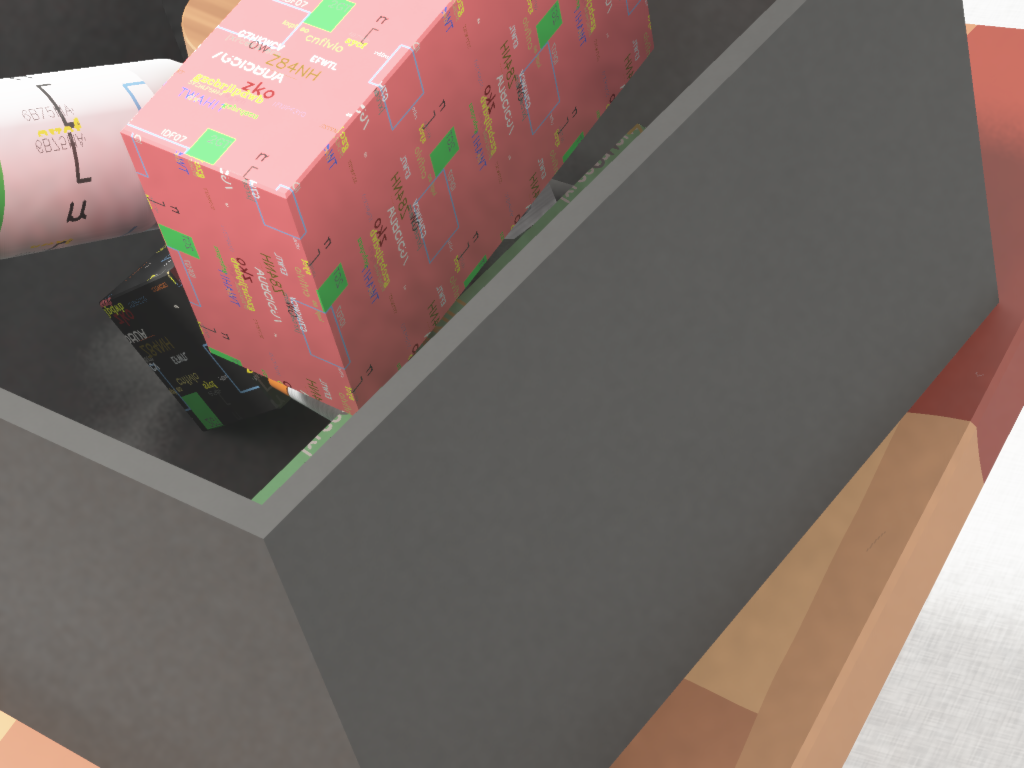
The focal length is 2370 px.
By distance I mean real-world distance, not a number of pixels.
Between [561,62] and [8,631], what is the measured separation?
23.7 cm

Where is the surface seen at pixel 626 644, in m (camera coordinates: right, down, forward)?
(0.033, 0.074, 0.675)

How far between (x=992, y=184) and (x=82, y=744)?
1.220ft

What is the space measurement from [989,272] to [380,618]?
0.29m

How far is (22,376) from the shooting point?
0.89 meters

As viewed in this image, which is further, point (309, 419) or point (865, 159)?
point (309, 419)

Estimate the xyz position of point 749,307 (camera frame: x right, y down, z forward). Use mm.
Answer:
(68, -22, 674)

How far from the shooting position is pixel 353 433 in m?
0.56

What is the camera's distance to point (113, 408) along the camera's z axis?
85.8cm

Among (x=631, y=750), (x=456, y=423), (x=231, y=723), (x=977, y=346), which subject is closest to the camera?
(x=456, y=423)

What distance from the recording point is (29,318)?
911mm

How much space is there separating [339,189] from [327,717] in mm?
143

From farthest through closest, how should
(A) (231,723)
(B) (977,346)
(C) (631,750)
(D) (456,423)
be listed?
(B) (977,346) > (C) (631,750) > (A) (231,723) > (D) (456,423)

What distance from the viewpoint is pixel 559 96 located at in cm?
72.1

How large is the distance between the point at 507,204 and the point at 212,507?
19.8 centimetres

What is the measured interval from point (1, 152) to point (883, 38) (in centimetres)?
28.8

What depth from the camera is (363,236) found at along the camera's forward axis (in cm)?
65.4

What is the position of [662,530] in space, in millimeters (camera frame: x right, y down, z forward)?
(43, 42, 673)

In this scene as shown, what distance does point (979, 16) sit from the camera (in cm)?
202.5

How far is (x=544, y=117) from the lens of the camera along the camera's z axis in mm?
718

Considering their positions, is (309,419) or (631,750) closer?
(631,750)

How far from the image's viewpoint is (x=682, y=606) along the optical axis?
27.30 inches
